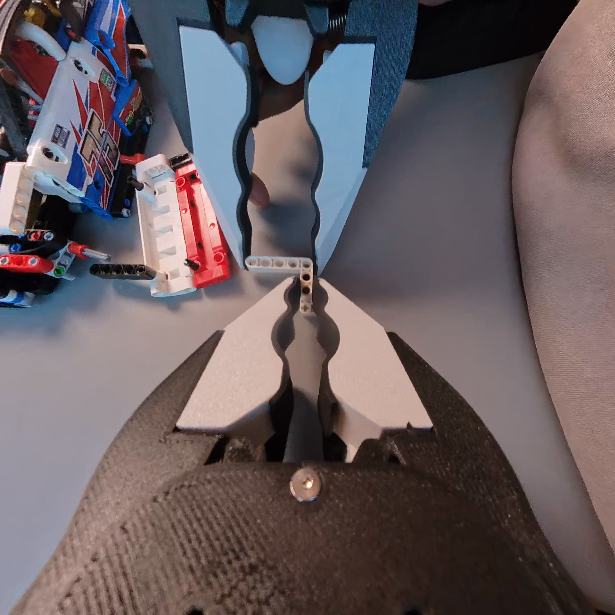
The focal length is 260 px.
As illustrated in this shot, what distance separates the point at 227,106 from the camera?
10.6 cm

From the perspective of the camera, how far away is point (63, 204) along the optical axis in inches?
6.56

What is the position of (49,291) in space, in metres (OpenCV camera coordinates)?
(-0.159, -0.010, 0.159)

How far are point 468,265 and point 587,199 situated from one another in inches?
2.51

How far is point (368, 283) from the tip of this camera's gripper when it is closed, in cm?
4.3

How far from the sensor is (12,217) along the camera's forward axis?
0.432ft

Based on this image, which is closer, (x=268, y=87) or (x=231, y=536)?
(x=231, y=536)

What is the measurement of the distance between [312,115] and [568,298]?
0.162 metres

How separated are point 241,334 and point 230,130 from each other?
0.288 ft

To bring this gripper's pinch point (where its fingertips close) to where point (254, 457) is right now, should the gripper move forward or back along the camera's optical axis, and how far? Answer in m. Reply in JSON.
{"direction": "back", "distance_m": 0.092}

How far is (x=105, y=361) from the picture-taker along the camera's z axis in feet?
0.508

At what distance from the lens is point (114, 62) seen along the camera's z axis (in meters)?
0.166

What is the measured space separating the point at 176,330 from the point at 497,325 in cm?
20.0

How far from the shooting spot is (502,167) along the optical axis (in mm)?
191

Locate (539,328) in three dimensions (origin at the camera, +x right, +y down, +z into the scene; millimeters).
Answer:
(135, 12, 150)

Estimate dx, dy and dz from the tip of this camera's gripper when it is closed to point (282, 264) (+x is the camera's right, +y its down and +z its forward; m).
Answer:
(-0.015, -0.011, 0.001)

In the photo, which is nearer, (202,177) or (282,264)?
(202,177)

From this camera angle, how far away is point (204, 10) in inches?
3.57

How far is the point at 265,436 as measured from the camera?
0.236 ft

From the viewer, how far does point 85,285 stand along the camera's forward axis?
16.7 cm

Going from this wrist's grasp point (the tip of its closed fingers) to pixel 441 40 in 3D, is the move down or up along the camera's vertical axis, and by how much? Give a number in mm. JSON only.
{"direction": "up", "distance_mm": 190}

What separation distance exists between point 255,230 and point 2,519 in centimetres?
20.9

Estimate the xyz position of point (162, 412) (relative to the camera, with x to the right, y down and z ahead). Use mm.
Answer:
(-38, 27, 67)

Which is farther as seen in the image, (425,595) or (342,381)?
(342,381)

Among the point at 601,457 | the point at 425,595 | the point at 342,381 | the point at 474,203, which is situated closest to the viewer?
the point at 425,595

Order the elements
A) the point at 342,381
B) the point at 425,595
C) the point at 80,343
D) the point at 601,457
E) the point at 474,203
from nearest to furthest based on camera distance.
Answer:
the point at 425,595
the point at 342,381
the point at 601,457
the point at 80,343
the point at 474,203
